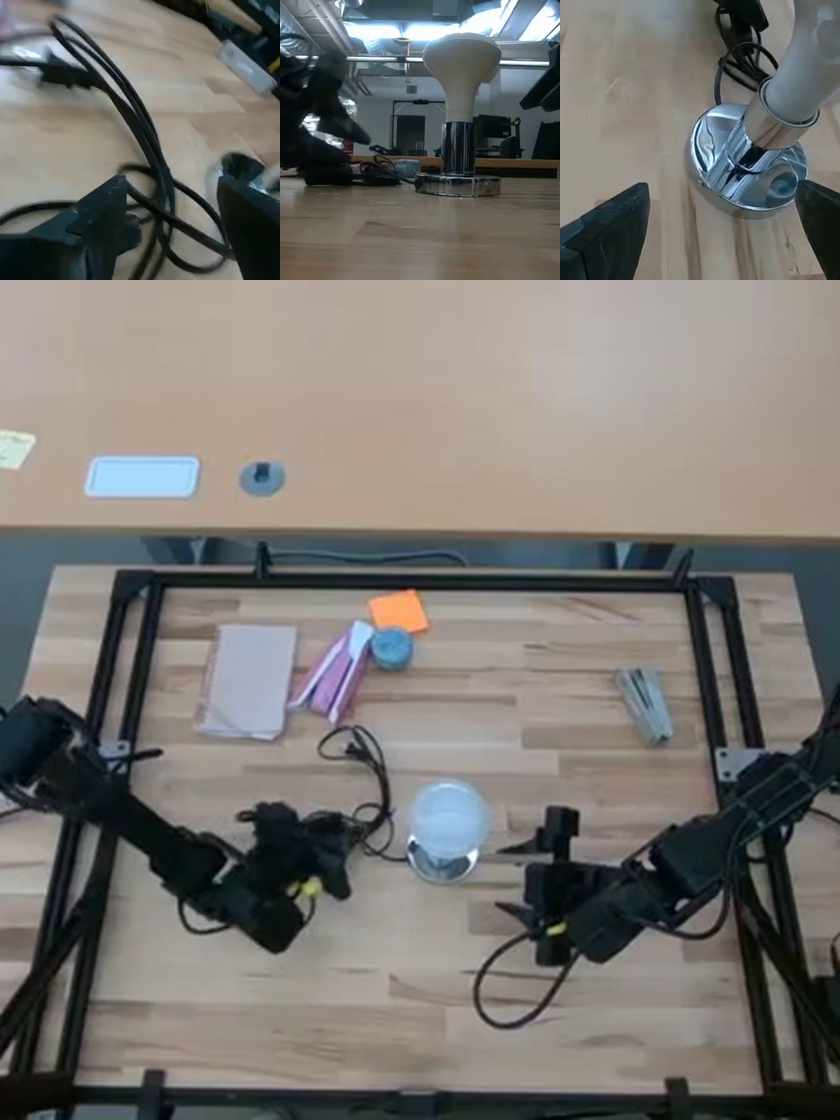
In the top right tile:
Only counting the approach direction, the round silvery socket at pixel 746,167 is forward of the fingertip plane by eight centimetres.
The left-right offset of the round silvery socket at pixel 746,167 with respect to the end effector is two centimetres right.
